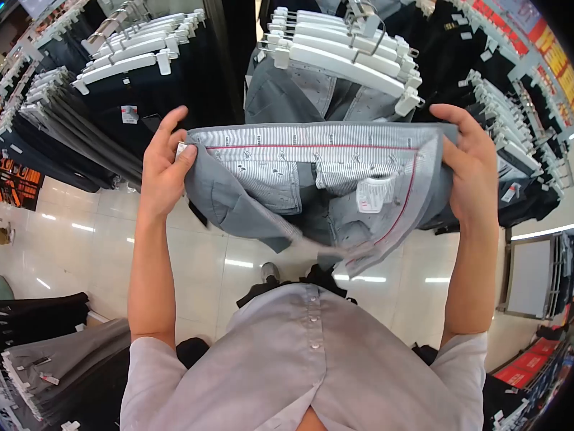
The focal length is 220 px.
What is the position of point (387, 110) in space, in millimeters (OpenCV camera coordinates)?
(231, -232, 417)

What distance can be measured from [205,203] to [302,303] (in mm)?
252

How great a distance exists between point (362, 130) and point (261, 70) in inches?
11.43

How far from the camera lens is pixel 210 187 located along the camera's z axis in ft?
0.926

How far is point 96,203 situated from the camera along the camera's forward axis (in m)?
1.349

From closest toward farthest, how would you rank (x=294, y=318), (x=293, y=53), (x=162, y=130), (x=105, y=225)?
1. (x=162, y=130)
2. (x=293, y=53)
3. (x=294, y=318)
4. (x=105, y=225)

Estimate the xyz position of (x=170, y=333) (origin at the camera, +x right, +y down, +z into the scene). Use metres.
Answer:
(-0.191, 0.201, 0.294)

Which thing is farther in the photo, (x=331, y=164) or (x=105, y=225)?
(x=105, y=225)

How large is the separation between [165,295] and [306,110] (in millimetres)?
455

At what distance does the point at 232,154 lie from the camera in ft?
0.810

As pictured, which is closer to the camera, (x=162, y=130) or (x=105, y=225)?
(x=162, y=130)

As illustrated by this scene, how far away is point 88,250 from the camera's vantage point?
1.395 metres

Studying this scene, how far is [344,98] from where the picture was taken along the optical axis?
1.355ft

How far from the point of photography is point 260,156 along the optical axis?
24.3 centimetres

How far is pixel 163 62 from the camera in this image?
0.318 metres

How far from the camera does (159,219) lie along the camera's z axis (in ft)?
0.817

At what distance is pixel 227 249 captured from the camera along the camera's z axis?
1.402 meters

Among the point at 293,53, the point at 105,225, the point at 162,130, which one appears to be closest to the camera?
the point at 162,130

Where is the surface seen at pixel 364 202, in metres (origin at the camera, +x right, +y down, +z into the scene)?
(0.089, -0.014, 0.243)

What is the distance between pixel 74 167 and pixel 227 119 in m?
1.093

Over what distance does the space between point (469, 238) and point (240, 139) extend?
0.289 metres

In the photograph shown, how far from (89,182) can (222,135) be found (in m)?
1.618
